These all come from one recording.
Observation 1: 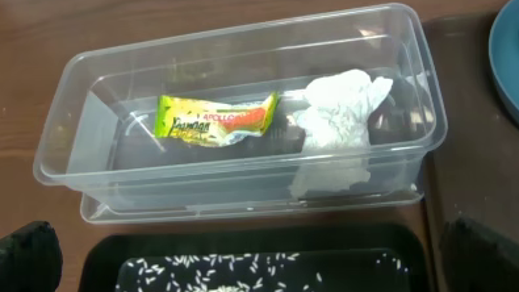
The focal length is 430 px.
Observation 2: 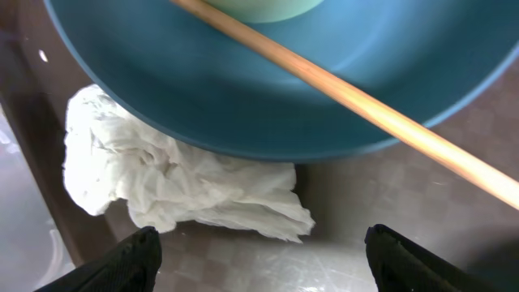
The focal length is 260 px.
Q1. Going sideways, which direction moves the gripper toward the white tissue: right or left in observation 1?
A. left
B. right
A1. B

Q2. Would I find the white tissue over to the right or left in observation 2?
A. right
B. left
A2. B

